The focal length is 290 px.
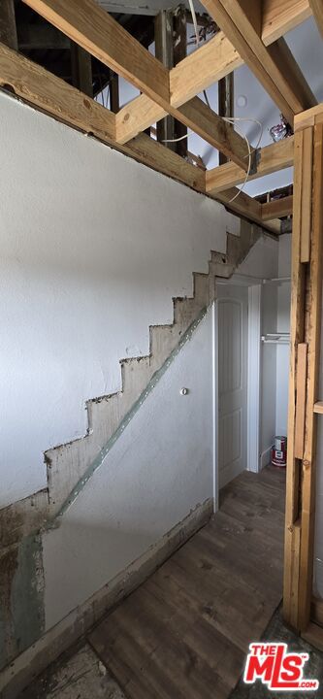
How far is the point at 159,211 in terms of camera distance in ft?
5.63

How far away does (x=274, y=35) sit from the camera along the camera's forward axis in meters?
0.91

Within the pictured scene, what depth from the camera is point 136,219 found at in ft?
5.19

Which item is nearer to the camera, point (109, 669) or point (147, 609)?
point (109, 669)

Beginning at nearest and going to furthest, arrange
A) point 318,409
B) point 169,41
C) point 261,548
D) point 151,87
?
point 151,87
point 318,409
point 169,41
point 261,548

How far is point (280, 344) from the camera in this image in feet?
10.3

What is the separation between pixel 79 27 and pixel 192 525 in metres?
2.70

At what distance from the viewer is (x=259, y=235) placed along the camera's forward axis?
2771mm

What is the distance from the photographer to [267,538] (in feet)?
6.97

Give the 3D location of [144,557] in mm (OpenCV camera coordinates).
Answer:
(-109, 1295, 1781)

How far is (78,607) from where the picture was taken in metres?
1.45

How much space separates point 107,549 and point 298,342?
4.88 feet

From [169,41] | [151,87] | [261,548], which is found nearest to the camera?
[151,87]

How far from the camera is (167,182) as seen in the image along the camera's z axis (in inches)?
69.2

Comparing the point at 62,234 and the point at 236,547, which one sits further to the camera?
the point at 236,547

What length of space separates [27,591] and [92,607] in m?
0.46

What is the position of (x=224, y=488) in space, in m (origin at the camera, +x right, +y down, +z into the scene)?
(0.61, 1.35, 2.78)

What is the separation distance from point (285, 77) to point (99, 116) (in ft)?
2.63

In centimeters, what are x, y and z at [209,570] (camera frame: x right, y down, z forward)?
(32, 144, 187)

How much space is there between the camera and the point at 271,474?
3.05m

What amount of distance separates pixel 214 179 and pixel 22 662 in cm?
275

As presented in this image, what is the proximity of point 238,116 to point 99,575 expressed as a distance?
3.18m

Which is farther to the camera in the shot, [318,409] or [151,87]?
[318,409]
